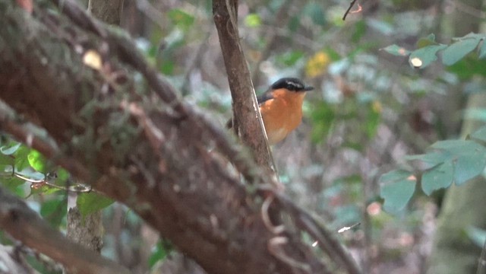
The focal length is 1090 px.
How wide does the hand have to open to take the green leaf located at <396, 189>?
0.037 metres or so.
